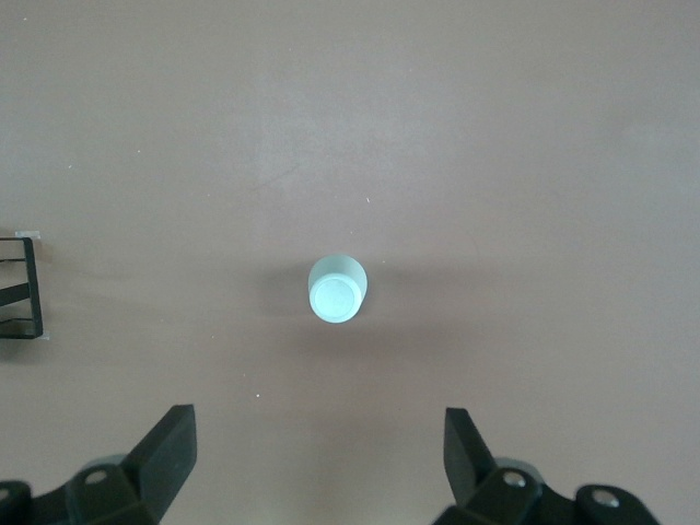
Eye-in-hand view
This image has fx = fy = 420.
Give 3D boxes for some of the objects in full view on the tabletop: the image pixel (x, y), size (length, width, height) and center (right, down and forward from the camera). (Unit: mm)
1. light blue cup: [337, 283], [64, 62, 86], [-13, 27, 500] mm

